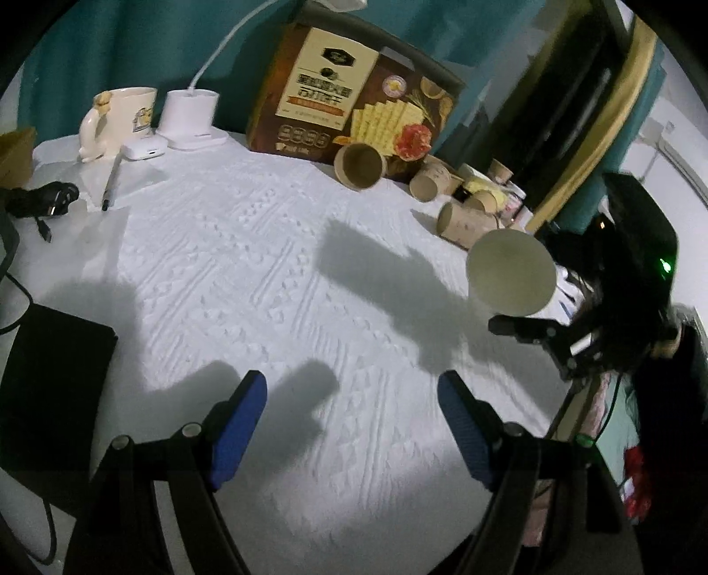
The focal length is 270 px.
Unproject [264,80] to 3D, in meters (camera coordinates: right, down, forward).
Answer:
(-0.135, -0.349, 0.306)

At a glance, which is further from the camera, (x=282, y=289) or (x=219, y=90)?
(x=219, y=90)

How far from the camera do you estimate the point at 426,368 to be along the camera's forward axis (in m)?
0.20

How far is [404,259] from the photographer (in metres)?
0.30

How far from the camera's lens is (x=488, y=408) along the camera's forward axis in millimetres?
84

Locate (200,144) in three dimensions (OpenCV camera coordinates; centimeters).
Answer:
(-20.8, -21.8, 28.9)

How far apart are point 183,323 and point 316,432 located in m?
0.10

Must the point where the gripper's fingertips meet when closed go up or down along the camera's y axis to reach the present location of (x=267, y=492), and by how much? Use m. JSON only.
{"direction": "down", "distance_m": 0.057}

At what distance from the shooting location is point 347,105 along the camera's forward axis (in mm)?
337

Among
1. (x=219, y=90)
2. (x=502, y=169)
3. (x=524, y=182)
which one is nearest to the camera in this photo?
(x=219, y=90)

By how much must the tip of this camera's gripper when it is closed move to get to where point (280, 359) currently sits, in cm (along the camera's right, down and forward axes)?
(-4.2, -0.1, 2.7)

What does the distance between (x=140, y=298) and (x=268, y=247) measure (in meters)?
0.11

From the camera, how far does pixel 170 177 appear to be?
0.23 meters

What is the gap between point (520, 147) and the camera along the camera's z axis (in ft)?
3.17

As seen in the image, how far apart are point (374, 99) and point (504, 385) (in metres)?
0.43

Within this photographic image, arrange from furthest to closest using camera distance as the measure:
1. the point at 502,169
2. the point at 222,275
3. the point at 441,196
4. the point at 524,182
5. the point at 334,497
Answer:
the point at 524,182
the point at 502,169
the point at 441,196
the point at 222,275
the point at 334,497

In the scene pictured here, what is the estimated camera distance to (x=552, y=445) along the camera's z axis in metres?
0.06

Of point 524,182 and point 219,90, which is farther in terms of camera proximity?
point 524,182

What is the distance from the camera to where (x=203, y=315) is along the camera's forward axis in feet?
0.50

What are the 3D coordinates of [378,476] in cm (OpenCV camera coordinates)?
(1.6, 9.8, 13.1)

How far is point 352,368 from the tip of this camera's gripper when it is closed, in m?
0.04

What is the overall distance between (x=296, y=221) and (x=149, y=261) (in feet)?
0.49

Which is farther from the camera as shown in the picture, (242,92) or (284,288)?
(242,92)

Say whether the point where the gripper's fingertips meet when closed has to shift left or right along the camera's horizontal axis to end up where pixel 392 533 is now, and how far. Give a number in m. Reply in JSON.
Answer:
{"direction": "right", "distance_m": 0.023}

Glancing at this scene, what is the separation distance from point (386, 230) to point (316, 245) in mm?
118

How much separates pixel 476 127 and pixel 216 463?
1587mm

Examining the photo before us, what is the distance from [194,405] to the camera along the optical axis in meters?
0.12
